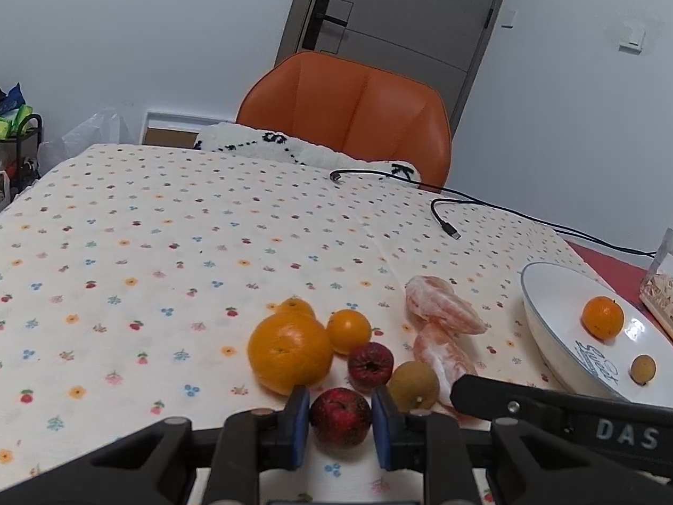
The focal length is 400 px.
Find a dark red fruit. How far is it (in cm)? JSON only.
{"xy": [340, 416], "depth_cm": 14.2}
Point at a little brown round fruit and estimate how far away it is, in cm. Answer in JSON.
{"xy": [642, 368], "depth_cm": 27.3}
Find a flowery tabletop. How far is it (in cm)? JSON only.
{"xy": [145, 243], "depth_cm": 25.3}
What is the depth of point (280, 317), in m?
0.183
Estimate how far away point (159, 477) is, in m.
0.067
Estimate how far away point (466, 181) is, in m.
1.640
